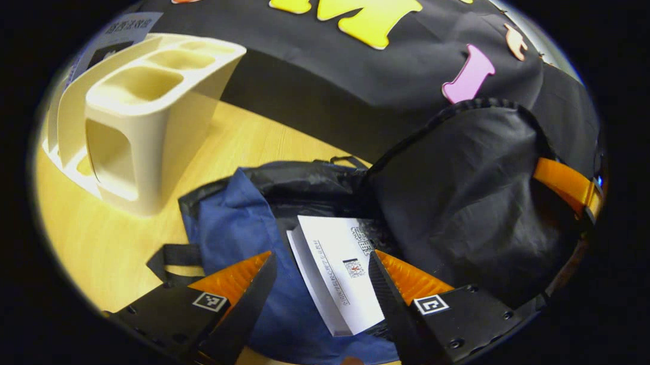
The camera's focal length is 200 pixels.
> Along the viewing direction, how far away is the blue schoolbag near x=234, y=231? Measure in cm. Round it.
Its depth is about 17 centimeters.
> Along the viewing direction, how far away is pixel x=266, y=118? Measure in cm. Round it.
Its depth is about 46 centimeters.
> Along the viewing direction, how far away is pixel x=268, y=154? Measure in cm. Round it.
Its depth is about 37 centimeters.
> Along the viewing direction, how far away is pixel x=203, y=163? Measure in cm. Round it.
Its depth is about 25 centimeters.
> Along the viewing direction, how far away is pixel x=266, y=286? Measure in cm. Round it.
Its depth is about 11 centimeters.
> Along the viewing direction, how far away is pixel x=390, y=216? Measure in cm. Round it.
Its depth is about 21 centimeters.
